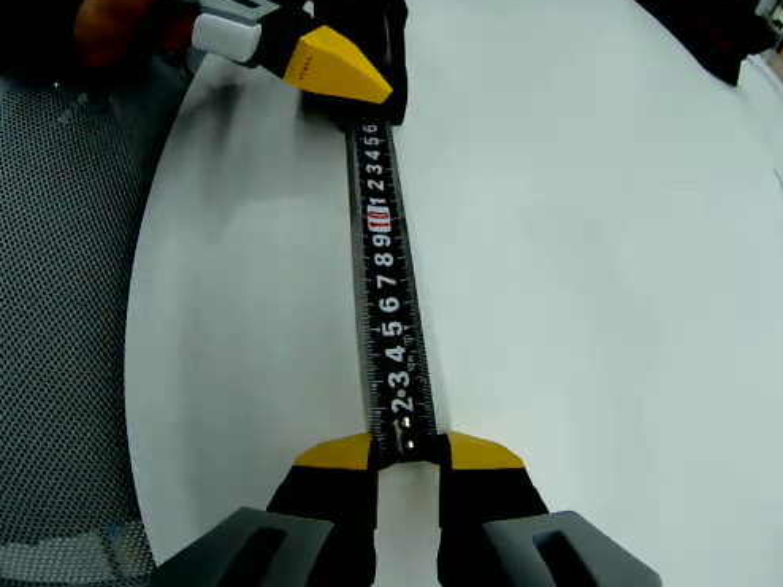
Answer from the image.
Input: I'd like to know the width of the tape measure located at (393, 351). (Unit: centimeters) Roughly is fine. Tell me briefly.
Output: About 2 cm, judging by the image.
